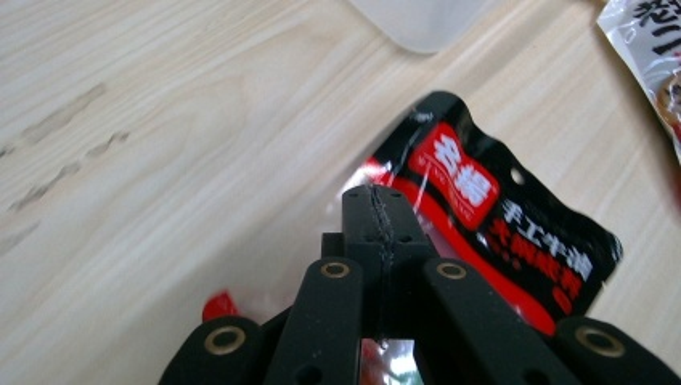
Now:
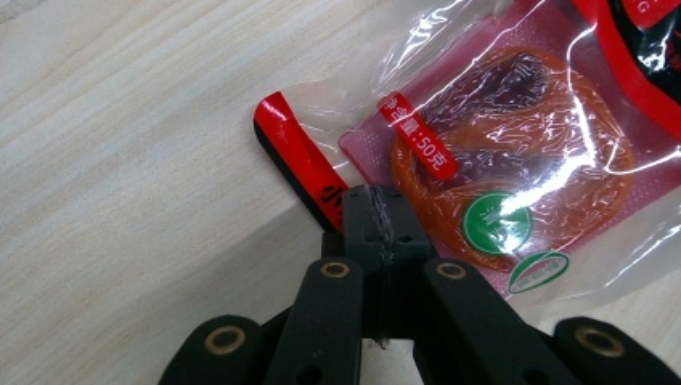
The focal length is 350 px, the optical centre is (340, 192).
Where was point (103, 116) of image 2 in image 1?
[71, 337]
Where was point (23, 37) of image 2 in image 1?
[0, 278]
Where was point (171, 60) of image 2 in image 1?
[127, 274]
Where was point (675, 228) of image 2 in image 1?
hidden
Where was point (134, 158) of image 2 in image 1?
[99, 371]
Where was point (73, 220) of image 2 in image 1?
out of view
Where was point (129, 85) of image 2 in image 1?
[92, 304]
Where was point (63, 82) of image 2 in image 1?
[35, 312]
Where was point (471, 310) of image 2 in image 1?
on the gripper
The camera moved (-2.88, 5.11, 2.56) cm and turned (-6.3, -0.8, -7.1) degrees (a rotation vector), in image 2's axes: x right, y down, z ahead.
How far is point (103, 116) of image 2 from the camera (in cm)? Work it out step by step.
Match in image 1: (71, 337)
Lens distortion: small
Without the rotation = (71, 337) rotated by (6.3, 0.8, 7.1) degrees = (75, 261)
Disparity in y = 261 - 116 = 145 px
Pixels from centre = 261 - 192 = 69 px
Depth = (focal length × move down - pixels from centre × move ahead) / disparity = (350 × 5.11 - 69 × 2.56) / 145 = (1788.5 - 176.64) / 145 = 1611.86 / 145 = 11.1 cm
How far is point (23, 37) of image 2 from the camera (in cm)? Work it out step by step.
Match in image 1: (0, 278)
Lens distortion: small
Without the rotation = (0, 278) rotated by (6.3, 0.8, 7.1) degrees = (9, 196)
Disparity in y = 196 - 37 = 159 px
Pixels from centre = 196 - 192 = 4 px
Depth = (focal length × move down - pixels from centre × move ahead) / disparity = (350 × 5.11 - 4 × 2.56) / 159 = (1788.5 - 10.24) / 159 = 1778.26 / 159 = 11.2 cm
